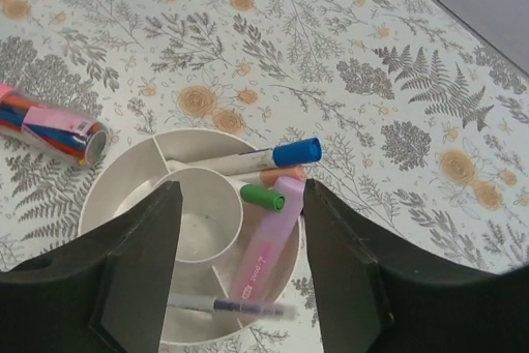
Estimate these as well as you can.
L/R of the pale pink pen seen at [269, 258] w.r.t. gripper ... right
the blue-capped marker seen at [255, 158] forward offset from the jaw tips along the tool axis ... 9.5 cm
the green-capped marker seen at [263, 196] range from camera ... 27.1 cm
TCP to the stubby pink case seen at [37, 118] along tool axis ... 15.9 cm
the stubby pink case left or right of hand ... left
fingertips to the thin pen seen at [225, 306] ... 12.5 cm
